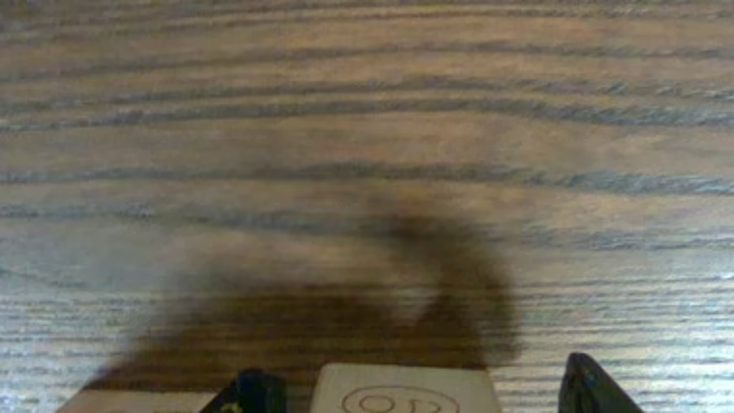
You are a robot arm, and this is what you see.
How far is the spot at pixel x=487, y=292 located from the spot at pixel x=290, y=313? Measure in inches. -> Approx. 1.4 in.
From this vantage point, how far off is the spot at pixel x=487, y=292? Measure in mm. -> Approx. 108 mm.
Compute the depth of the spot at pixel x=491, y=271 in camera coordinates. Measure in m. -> Approx. 0.107 m.
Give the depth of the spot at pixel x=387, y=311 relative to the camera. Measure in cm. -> Approx. 11.0 cm.
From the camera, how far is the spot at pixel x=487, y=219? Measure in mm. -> Approx. 106 mm.
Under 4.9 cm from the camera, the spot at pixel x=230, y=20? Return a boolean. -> False
